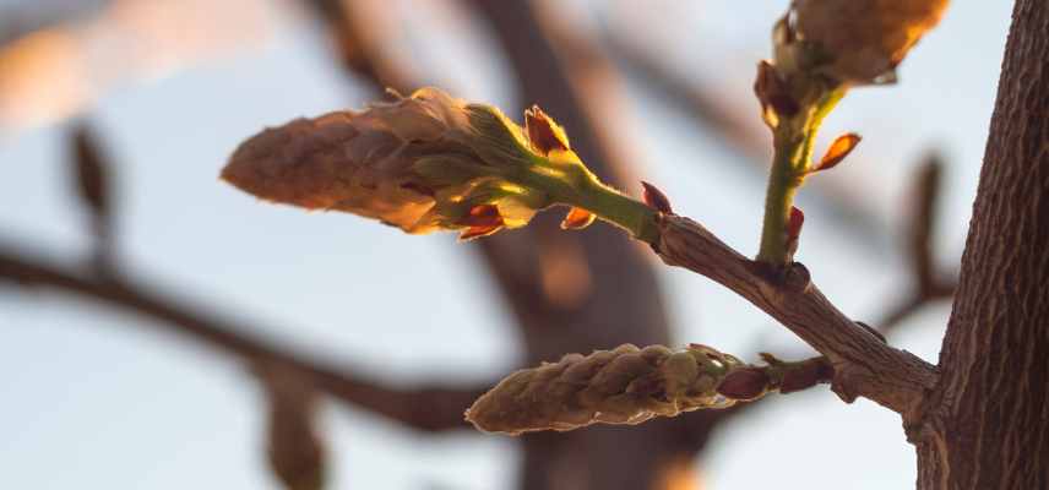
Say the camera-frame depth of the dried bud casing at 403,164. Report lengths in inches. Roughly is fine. I'd say 8 inches.
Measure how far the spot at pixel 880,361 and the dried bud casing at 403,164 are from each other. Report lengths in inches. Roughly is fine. The distance is about 2 inches.
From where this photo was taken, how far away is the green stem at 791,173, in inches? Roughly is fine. Roughly 8 inches.
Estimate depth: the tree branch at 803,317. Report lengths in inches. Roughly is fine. It's 8 inches away.
